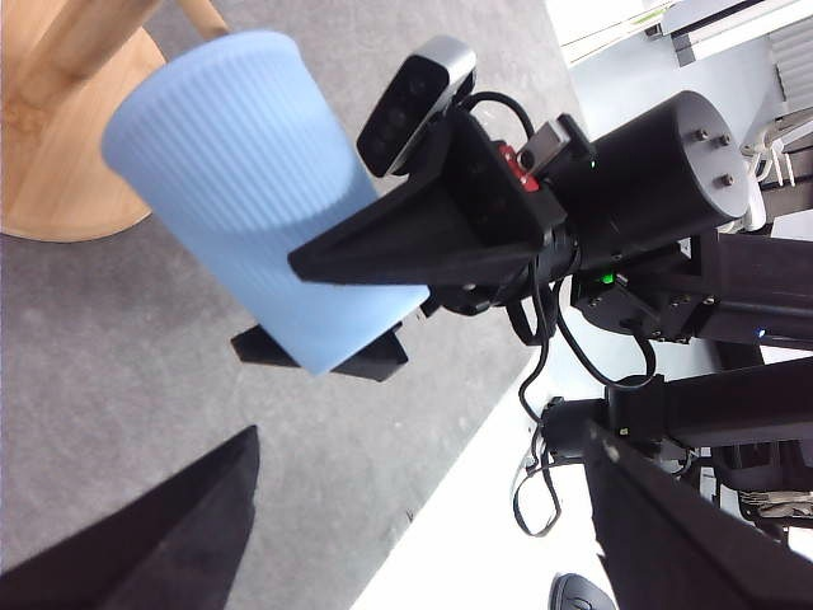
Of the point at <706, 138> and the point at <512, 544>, the point at <512, 544> is lower.
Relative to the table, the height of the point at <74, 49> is 7.4 centimeters.
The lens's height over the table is 32.6 centimeters.
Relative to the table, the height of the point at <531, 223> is 23.5 centimeters.
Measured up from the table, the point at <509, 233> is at 22.5 centimeters.
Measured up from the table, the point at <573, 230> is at 22.0 centimeters.
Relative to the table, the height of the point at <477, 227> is 21.6 centimeters.
